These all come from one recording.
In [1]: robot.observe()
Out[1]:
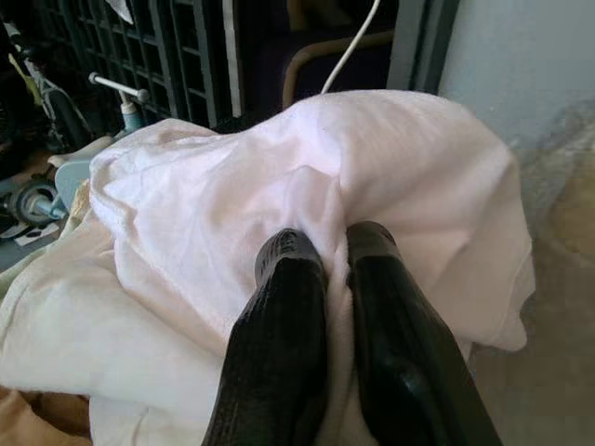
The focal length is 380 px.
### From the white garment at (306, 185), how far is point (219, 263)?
3.5 centimetres

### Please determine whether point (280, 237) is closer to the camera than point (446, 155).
yep

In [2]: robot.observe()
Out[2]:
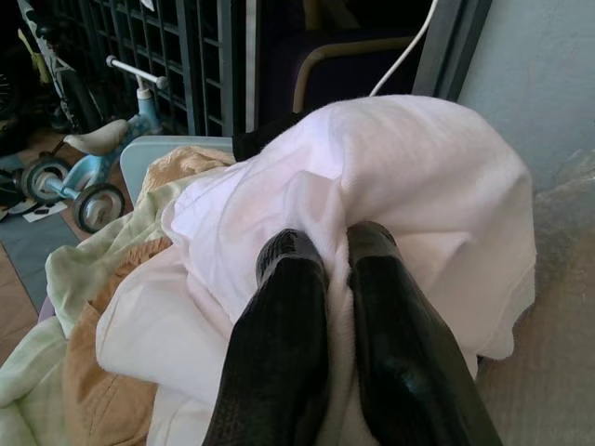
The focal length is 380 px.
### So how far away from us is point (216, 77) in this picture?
130.7 centimetres

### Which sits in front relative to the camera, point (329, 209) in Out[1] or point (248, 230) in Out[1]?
point (329, 209) in Out[1]

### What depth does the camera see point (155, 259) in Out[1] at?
13.5 centimetres

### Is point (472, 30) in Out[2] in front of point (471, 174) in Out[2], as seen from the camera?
nope

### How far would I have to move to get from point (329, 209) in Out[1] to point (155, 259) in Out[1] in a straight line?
7.8 centimetres

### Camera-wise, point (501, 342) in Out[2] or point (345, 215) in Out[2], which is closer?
point (345, 215) in Out[2]

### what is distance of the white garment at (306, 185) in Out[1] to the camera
9.4 centimetres

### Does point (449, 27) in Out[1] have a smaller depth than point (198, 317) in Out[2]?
nope

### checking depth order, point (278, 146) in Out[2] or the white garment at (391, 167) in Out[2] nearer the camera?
the white garment at (391, 167) in Out[2]

